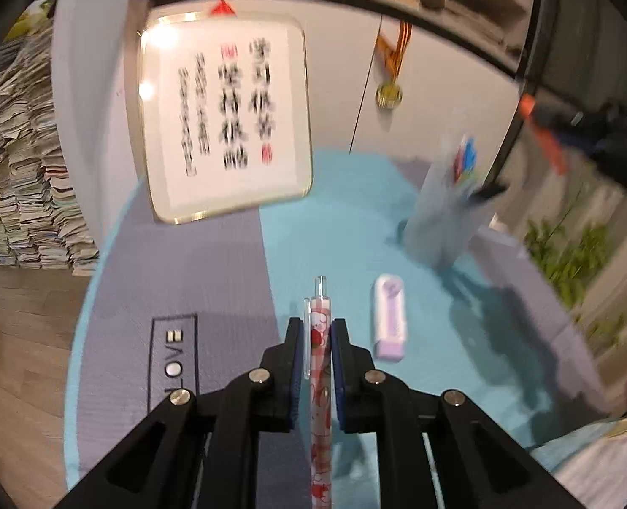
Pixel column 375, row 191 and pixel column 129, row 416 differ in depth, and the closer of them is pixel column 129, row 416.
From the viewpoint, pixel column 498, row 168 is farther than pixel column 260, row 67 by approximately 20 in.
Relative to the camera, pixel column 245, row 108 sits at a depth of 10 in.
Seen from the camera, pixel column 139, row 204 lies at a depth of 10 in.
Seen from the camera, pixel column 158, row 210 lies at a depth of 9 in.
